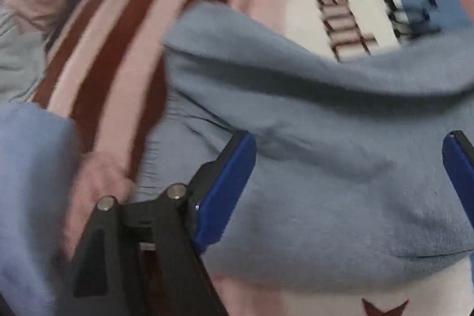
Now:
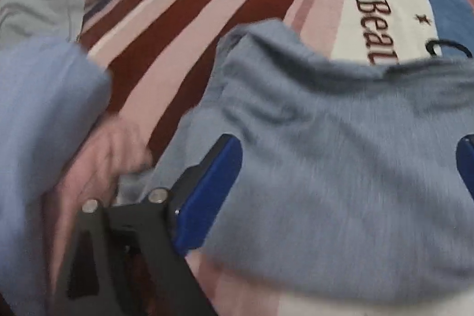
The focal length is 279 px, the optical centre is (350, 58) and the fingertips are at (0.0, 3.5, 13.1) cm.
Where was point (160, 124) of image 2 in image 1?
[134, 145]
